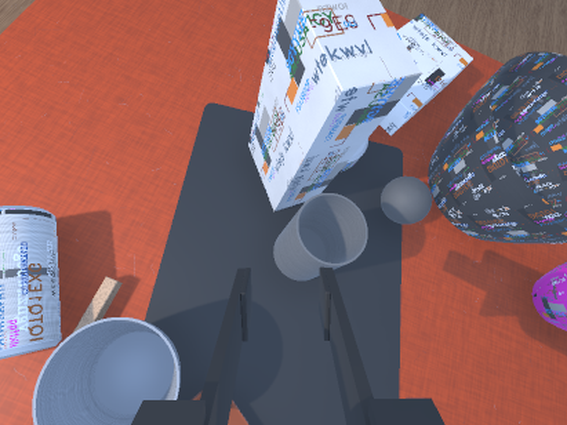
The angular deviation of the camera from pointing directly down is 21 degrees.
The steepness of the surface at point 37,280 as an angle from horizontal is 55 degrees.
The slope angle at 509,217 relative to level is 82 degrees.
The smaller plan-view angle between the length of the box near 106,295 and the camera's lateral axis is 69 degrees.
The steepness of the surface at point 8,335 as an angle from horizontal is 20 degrees.
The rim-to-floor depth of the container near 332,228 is 10.9 cm.
